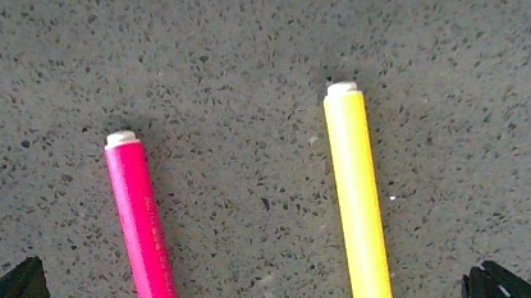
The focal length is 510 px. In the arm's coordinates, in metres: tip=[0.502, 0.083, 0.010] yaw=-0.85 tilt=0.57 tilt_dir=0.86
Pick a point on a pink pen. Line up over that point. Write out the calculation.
Pink pen: pixel (126, 157)
Where the gripper would land: (247, 227)
Error right in the picture: about -0.048 m
Error up in the picture: about 0.027 m
Picture right, in the arm's axes = (cos(yaw), sin(yaw)) = (cos(-0.85), sin(-0.85)) = (0.660, -0.751)
Picture up, in the arm's axes = (-sin(yaw), cos(yaw)) = (0.751, 0.660)
Move = error right * picture right + error up * picture up = -0.048 * (0.660, -0.751) + 0.027 * (0.751, 0.660) = (-0.011, 0.054) m
New position = tip + move = (0.502, 0.083) + (-0.011, 0.054) = (0.491, 0.137) m
Length of the move = sqrt((-0.011)^2 + 0.054^2) = 0.055 m
Lined up already (within 0.02 m)? 0.055 >= 0.02, so no
